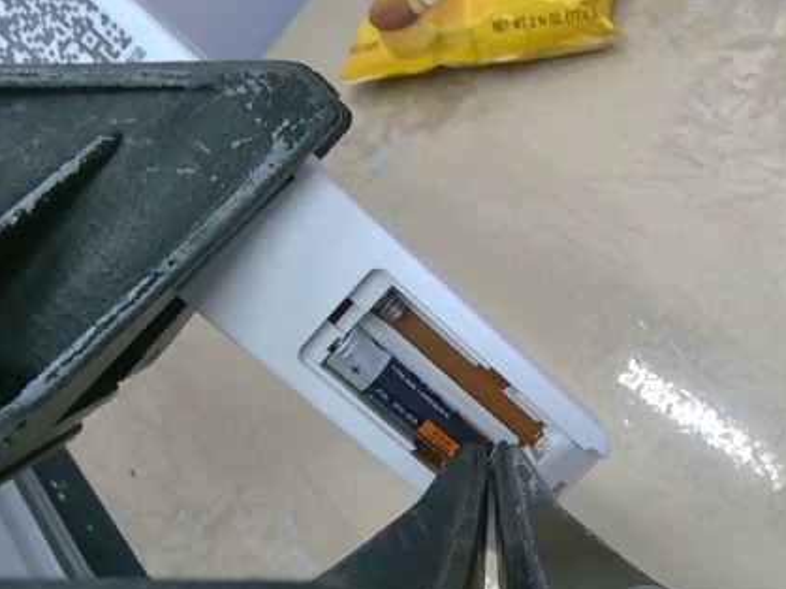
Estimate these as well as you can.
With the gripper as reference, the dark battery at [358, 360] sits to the left.
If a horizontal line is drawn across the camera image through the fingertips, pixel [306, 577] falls below it.
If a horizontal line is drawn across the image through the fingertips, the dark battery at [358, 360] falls above it.
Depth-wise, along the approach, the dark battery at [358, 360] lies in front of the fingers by 0.010 m.
